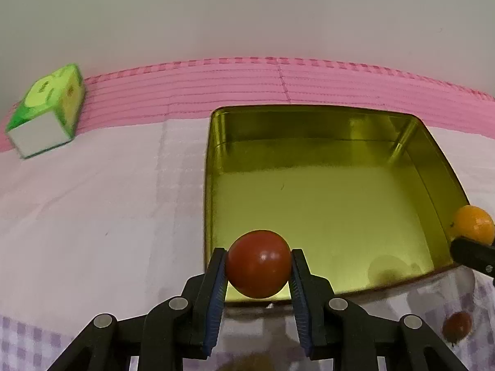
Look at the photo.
> What's the tomato located at <259, 259>'s width?
Probably around 28 mm.
> How far from the tomato located at <259, 259> is the large orange located at <473, 224>?
Somewhere around 150 mm.
> Please tell me the depth of the tomato located at <259, 259> as seen from the camera.
102 mm.
